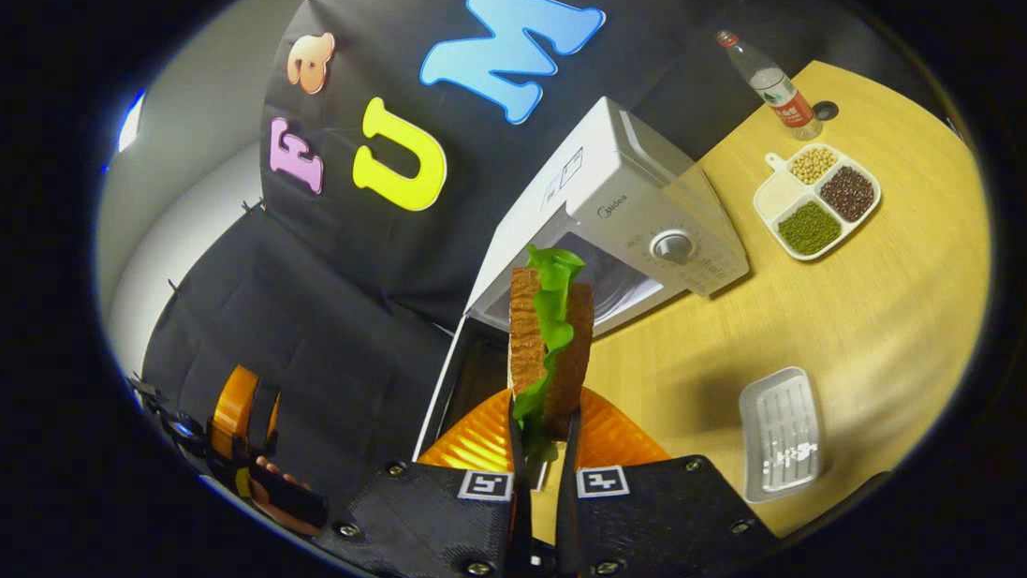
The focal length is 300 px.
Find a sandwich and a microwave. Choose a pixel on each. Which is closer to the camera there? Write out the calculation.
Sandwich: pixel (550, 300), depth ≈ 11.2 cm
Microwave: pixel (617, 203), depth ≈ 25.9 cm
Comparison: 11.2 < 25.9
Closer to the camera: sandwich
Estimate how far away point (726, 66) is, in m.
0.347
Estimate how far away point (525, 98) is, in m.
0.499
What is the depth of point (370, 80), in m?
0.492
